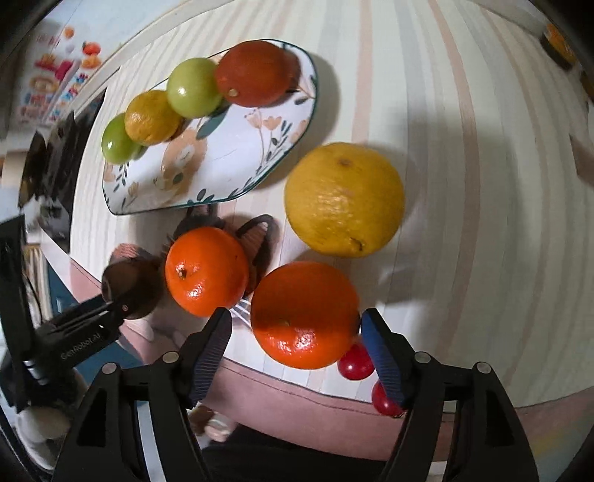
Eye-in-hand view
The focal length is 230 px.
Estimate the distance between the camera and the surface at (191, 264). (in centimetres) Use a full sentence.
Looking through the camera, the surface at (191, 264) is about 12.1 centimetres away.
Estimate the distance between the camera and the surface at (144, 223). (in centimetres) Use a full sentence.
Looking through the camera, the surface at (144, 223) is about 20.1 centimetres away.
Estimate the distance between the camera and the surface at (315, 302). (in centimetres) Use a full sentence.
Looking through the camera, the surface at (315, 302) is about 10.0 centimetres away.
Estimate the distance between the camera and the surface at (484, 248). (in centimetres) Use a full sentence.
Looking through the camera, the surface at (484, 248) is about 10.8 centimetres away.
